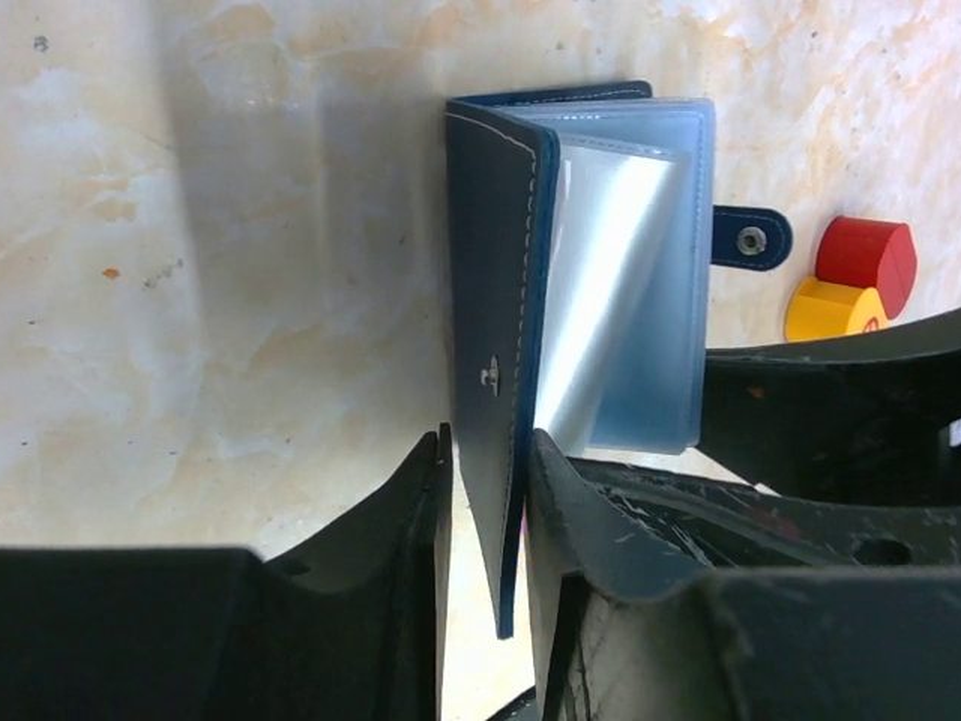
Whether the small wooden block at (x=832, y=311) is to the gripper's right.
yes
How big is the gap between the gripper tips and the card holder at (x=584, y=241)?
53 mm
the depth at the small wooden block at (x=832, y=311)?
324 mm
